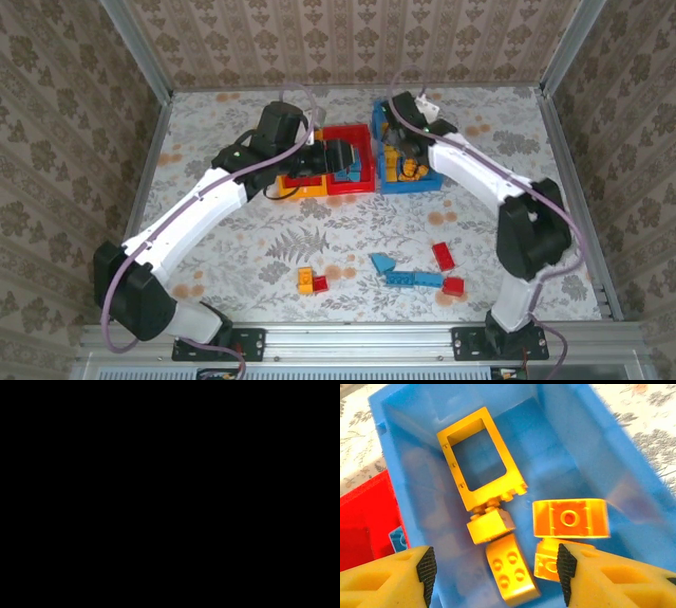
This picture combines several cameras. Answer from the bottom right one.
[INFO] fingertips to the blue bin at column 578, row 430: 12.5 centimetres
